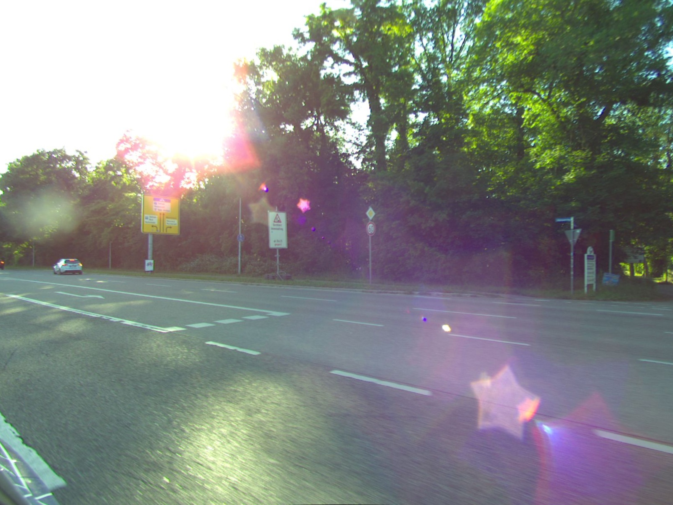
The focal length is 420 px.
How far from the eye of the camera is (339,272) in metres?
28.2

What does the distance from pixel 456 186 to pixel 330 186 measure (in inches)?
601

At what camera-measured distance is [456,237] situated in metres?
21.1

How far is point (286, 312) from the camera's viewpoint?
11558 mm

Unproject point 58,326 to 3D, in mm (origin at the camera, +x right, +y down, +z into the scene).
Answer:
(-6306, 1628, 9608)

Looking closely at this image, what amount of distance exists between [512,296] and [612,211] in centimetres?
669

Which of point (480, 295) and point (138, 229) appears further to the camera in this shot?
point (138, 229)

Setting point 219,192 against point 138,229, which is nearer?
point 219,192

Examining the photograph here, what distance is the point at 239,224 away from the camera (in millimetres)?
39339

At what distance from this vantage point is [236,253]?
35996 mm

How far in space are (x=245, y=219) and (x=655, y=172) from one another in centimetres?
3150

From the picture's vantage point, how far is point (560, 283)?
63.3ft

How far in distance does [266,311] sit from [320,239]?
60.5ft

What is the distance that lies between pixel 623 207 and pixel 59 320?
24.0 metres

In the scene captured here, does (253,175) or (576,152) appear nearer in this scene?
(576,152)

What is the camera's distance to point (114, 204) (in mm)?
50003

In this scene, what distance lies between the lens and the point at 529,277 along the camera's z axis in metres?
20.3

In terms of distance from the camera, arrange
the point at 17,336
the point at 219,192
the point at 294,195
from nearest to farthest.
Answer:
the point at 17,336
the point at 294,195
the point at 219,192

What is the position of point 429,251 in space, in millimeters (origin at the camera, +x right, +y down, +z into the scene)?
(4797, -60, 21479)

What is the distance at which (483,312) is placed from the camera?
37.8 ft

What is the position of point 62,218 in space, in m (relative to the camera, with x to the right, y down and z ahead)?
(-39.38, -4.74, 60.93)

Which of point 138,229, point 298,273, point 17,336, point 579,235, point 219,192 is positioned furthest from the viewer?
point 138,229

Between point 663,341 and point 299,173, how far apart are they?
73.2 feet
